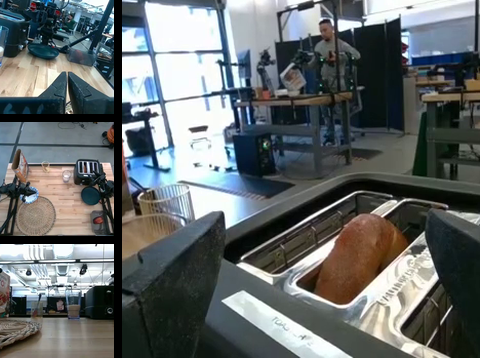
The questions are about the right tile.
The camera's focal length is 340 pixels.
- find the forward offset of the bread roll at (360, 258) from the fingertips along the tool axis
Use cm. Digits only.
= 6.4
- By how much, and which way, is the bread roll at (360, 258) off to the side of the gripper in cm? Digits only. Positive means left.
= -2.2
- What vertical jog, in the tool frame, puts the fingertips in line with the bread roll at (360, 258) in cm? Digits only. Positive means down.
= +5.5
